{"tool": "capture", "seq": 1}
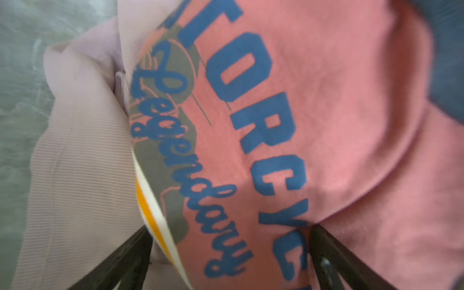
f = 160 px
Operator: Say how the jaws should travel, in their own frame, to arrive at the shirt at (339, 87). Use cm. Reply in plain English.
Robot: It needs 4.4 cm right, 7.7 cm up and 0.5 cm forward.
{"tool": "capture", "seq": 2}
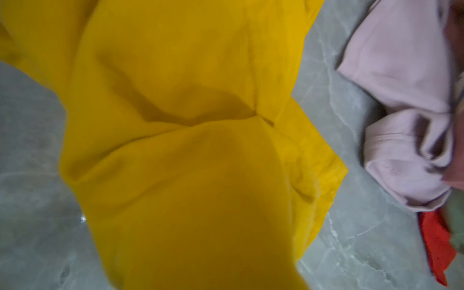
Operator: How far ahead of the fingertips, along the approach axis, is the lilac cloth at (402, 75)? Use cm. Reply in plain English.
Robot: Around 12.3 cm forward.
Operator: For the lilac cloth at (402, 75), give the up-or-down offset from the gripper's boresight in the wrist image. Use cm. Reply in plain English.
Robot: That's 7.1 cm up, gripper frame.
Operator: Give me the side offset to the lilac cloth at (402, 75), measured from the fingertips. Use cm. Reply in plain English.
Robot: Looks like 18.6 cm right.
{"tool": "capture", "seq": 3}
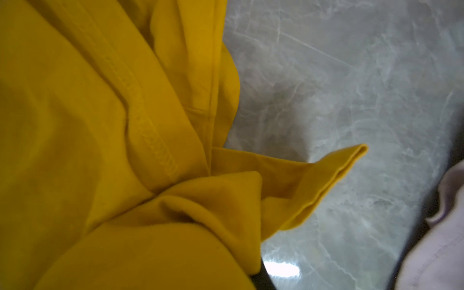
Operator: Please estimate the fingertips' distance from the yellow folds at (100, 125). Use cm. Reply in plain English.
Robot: Looks like 8.8 cm.
